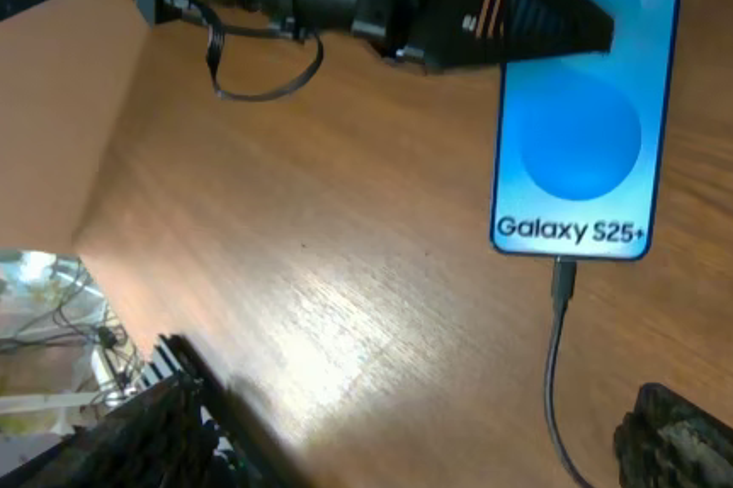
Q: Compute the left/right, up/down and forward/back components of the move to the phone, in the hand frame. Measure in mm. Leave out the unit. Positive means right and up and forward.
A: [71, 11, 171]
